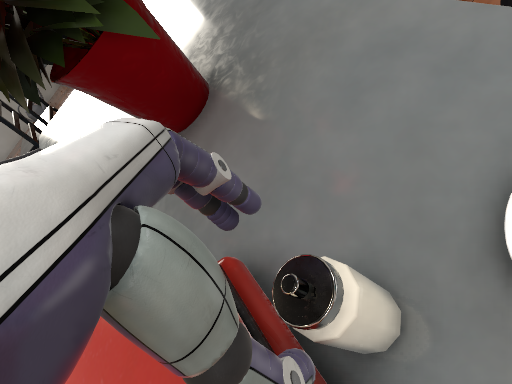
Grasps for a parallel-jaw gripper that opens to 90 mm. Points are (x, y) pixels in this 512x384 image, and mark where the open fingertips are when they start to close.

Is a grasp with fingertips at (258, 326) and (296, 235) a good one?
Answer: No

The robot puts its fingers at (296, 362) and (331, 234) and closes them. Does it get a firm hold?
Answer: Yes

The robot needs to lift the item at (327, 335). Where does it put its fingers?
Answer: [[299, 349], [336, 246]]

